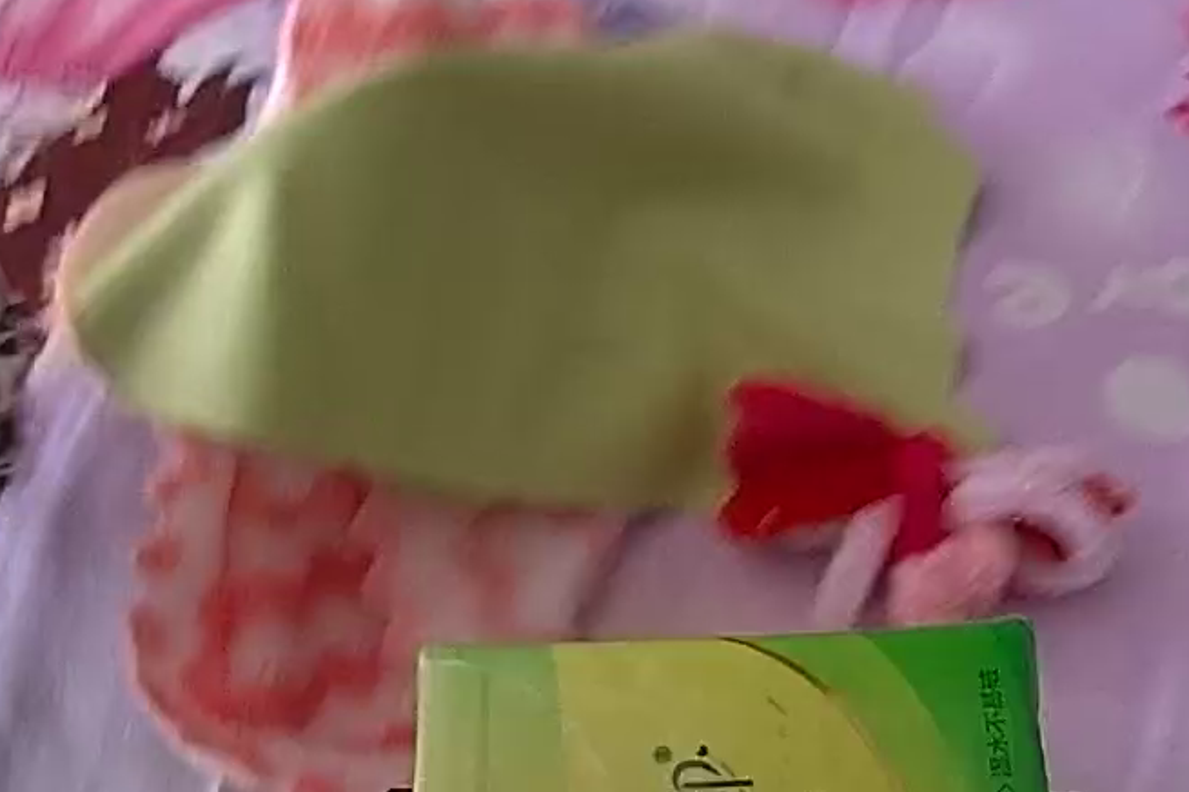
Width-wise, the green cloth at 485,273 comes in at three inches.
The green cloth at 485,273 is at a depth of six inches.
